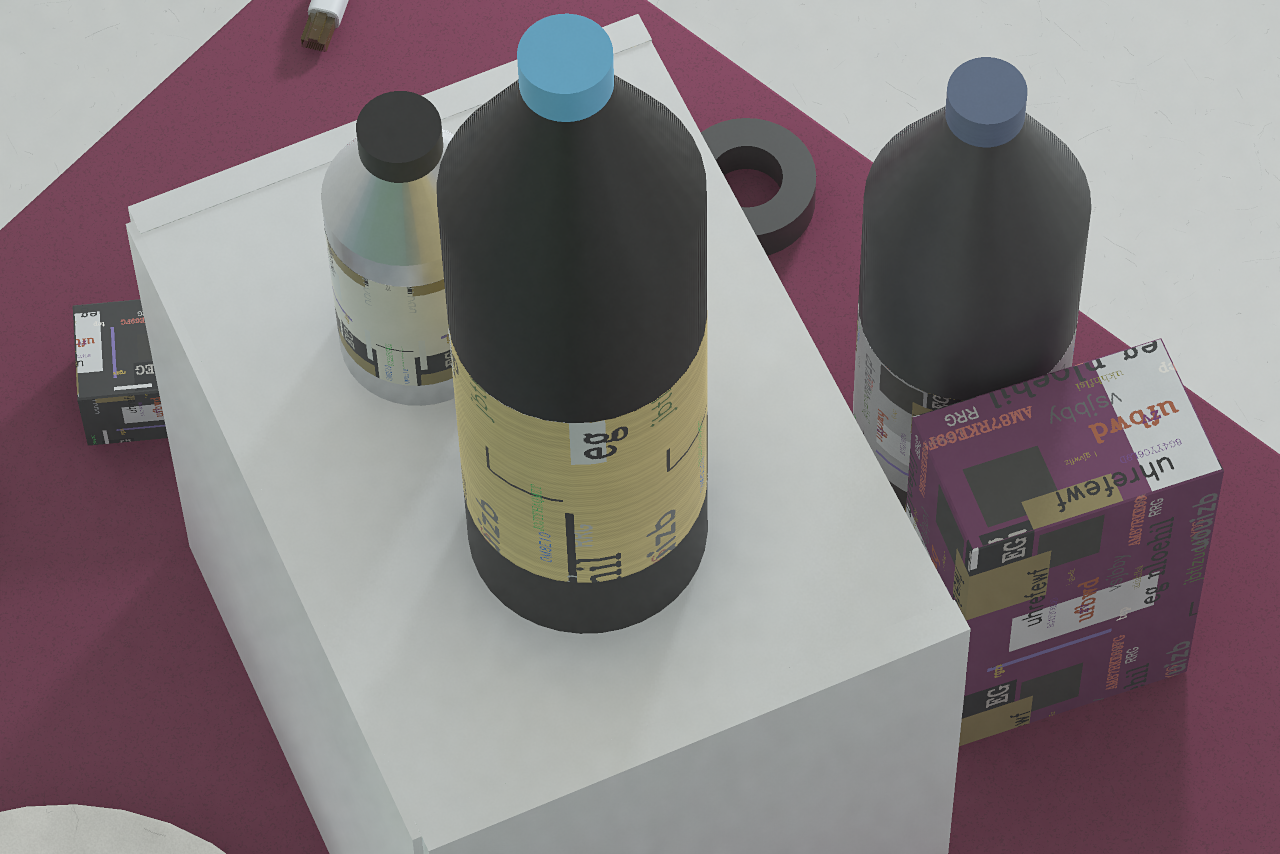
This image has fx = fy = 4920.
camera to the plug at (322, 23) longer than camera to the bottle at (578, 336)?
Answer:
Yes.
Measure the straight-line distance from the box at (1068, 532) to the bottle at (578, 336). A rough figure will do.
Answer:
roughly 0.4 m
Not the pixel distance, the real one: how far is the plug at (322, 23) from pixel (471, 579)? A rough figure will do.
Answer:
About 0.5 m.
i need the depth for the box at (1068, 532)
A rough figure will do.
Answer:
Somewhere near 1.9 m.
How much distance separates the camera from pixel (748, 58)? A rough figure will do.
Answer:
Pixel (748, 58) sits about 3.3 m away.
